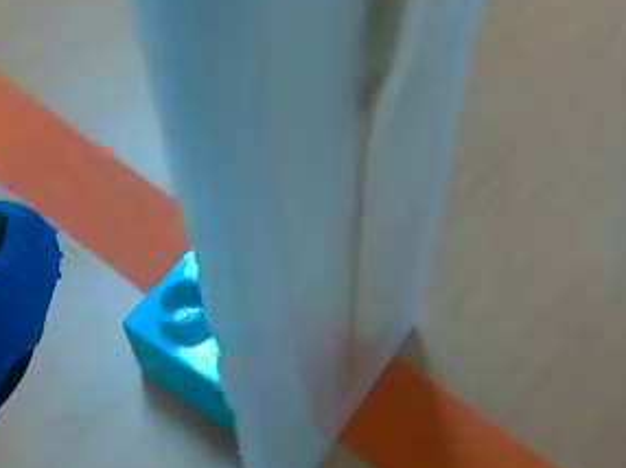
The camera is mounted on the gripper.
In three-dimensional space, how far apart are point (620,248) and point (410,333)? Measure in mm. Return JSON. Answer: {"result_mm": 49}
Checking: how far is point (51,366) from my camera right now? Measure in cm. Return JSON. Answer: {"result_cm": 16.4}
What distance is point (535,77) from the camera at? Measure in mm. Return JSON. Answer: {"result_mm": 202}
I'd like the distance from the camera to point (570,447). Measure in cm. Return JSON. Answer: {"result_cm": 15.8}
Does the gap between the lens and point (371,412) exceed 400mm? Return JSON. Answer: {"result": false}
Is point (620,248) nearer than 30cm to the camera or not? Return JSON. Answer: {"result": true}
